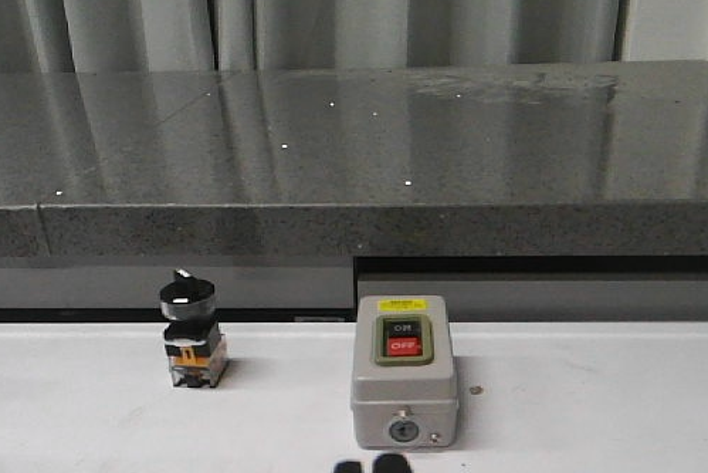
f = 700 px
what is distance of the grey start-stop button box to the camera The depth is 0.381 m.
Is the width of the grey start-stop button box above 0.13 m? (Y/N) N
